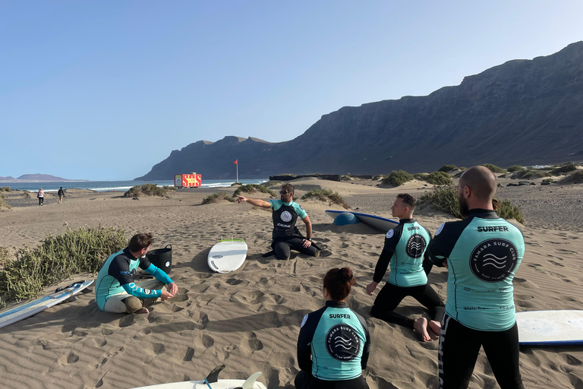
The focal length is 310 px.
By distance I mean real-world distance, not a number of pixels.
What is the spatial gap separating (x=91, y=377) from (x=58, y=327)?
4.28ft

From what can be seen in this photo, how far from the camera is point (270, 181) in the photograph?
145 ft

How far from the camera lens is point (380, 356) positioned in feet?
10.2

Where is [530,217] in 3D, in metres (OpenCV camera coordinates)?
(8.47, 0.82, 11.04)

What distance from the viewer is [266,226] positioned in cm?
1012

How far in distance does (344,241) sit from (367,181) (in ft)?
115

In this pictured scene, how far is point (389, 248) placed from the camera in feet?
11.2

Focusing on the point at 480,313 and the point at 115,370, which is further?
the point at 115,370

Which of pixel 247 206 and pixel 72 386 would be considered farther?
pixel 247 206

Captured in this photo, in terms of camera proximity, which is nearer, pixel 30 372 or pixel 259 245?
pixel 30 372

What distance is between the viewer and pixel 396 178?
30.6 metres

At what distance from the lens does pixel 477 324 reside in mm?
2027

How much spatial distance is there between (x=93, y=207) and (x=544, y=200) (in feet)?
84.2

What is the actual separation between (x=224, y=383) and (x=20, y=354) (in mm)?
2307

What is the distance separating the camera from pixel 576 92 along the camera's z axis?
242ft

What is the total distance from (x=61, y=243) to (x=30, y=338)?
304cm

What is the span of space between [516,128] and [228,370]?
94.5 metres

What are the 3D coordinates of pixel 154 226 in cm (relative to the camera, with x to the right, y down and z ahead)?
(-537, 123, 1220)

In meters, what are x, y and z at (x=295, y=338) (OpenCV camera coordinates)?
(0.05, 1.57, 3.40)

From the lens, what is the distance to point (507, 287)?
80.7 inches

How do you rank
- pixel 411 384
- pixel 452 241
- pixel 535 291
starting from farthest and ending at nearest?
pixel 535 291 → pixel 411 384 → pixel 452 241

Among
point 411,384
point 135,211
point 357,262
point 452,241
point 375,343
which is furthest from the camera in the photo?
point 135,211

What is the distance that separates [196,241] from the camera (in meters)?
7.99
